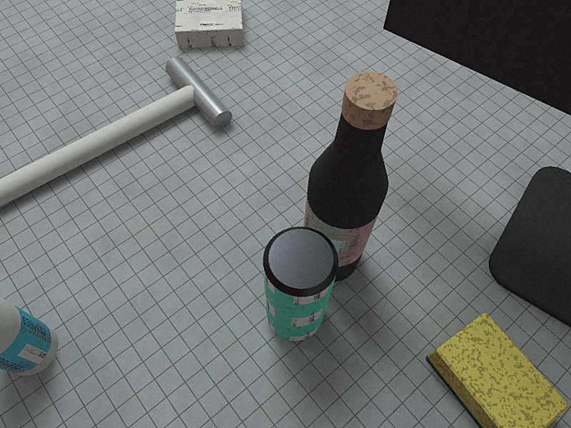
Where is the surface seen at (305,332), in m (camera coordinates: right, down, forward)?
(0.017, 0.102, 0.387)

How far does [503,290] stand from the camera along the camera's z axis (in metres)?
0.442

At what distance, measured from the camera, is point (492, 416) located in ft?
1.162

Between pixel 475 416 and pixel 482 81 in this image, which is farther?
pixel 482 81

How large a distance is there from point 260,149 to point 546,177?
321 mm

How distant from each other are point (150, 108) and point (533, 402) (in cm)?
47.3

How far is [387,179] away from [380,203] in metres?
0.019

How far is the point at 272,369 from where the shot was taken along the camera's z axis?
403 millimetres

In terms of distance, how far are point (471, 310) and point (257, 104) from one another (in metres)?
0.336

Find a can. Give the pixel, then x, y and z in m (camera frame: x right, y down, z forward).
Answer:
[298, 281], at (0.009, 0.045, 0.302)

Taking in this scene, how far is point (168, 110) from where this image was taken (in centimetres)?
52.2

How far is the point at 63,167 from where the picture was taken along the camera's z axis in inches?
19.08

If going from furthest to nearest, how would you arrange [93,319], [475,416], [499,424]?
[93,319] → [475,416] → [499,424]

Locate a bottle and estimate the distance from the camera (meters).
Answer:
(352, 170), 0.298 meters

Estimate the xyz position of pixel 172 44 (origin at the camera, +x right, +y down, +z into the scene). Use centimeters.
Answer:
(-15.2, -22.8, 60.4)

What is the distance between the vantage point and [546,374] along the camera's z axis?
40.4cm

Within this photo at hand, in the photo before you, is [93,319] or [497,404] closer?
[497,404]

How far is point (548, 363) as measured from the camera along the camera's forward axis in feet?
1.343

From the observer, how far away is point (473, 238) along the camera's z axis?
470mm
